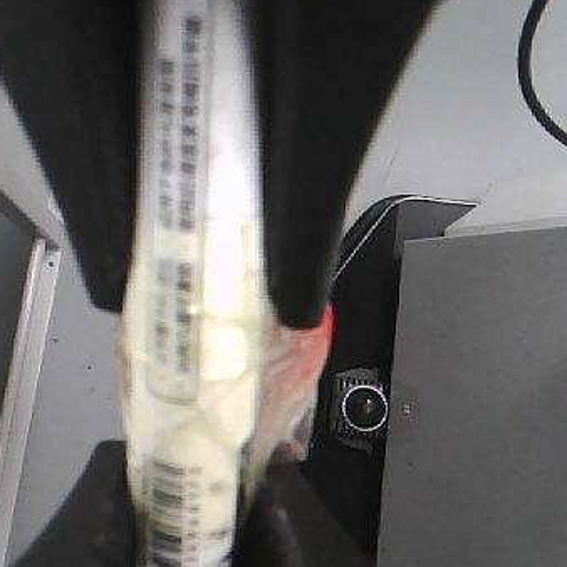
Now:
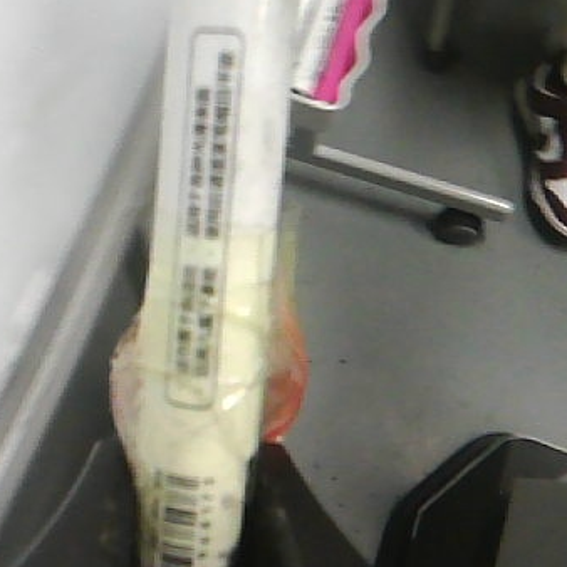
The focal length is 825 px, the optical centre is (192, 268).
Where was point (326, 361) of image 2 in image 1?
hidden
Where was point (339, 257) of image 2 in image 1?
hidden
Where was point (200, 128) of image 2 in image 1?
moved
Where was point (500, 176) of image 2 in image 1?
out of view
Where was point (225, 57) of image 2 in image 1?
moved
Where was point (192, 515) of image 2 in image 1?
moved
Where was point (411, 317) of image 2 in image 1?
hidden
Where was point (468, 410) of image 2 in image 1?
[363, 177]
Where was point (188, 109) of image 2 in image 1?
moved
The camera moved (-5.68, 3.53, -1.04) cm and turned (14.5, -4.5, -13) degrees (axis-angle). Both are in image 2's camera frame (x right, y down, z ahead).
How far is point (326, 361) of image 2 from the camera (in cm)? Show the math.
In image 1: hidden, so can't triangulate
Estimated depth ≈ 115.2 cm
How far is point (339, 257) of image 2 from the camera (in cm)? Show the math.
In image 1: hidden, so can't triangulate
Estimated depth ≈ 122.0 cm
